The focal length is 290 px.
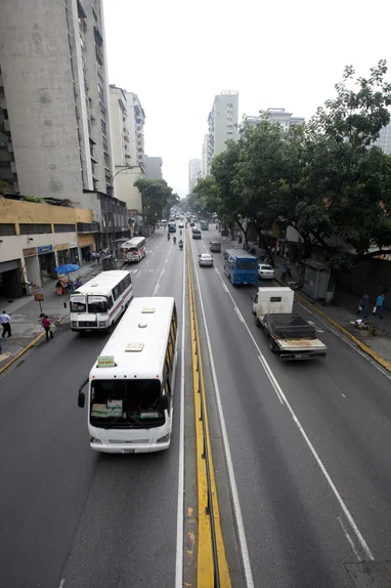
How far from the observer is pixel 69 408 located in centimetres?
972

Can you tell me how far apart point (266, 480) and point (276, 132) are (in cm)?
2330

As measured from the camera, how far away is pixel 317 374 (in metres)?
11.8

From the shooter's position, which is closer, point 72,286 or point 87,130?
point 72,286

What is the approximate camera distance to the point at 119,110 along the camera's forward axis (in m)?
73.5

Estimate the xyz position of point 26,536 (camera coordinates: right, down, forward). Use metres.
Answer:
(-3.32, 4.75, 5.63)

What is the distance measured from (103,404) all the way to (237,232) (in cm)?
6346

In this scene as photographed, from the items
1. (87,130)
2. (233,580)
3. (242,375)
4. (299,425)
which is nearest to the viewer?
(233,580)

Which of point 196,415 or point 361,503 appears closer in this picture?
point 361,503

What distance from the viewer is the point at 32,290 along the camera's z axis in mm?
25086

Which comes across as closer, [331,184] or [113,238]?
[331,184]

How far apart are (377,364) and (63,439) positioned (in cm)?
1285

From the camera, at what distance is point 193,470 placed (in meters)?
7.18

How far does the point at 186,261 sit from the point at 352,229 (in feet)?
79.3

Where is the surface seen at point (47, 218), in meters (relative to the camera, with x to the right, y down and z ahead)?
(-14.59, -7.42, 28.52)

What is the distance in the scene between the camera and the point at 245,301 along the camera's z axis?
2228cm

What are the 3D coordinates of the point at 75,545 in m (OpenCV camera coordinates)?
(-2.28, 4.77, 5.45)

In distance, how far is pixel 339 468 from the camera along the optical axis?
729 centimetres

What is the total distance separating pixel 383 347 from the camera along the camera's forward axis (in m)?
14.4

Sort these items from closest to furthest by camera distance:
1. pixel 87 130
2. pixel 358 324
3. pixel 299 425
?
pixel 299 425 < pixel 358 324 < pixel 87 130

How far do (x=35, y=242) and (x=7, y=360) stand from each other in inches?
611

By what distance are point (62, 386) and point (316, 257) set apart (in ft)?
86.8

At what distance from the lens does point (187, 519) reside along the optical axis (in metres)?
5.96
